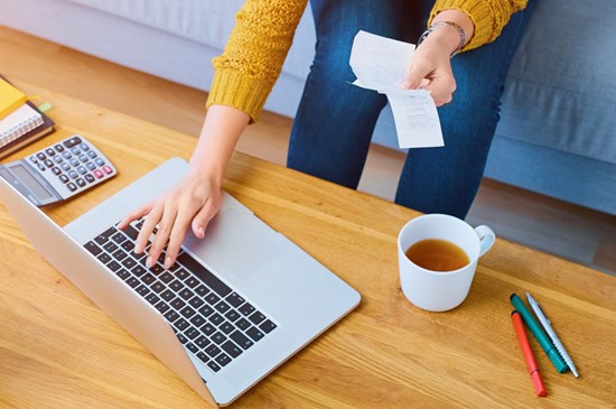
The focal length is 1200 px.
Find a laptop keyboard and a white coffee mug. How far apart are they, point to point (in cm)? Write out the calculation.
Laptop keyboard: at (185, 298), depth ≈ 143.8 cm
White coffee mug: at (440, 281), depth ≈ 138.2 cm
Gap across the image ≈ 30.1 cm
Depth gap = 143.8 - 138.2 = 5.6 cm
Total distance = √(gap across the image² + depth gap²) = √(30.1² + 5.6²) = 30.6 cm
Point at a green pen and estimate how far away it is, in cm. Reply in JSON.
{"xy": [539, 333], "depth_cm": 140.1}
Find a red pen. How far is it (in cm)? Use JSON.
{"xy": [528, 354], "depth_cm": 138.3}
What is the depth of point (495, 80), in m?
1.747
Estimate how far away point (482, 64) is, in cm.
173.7
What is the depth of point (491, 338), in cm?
141.0
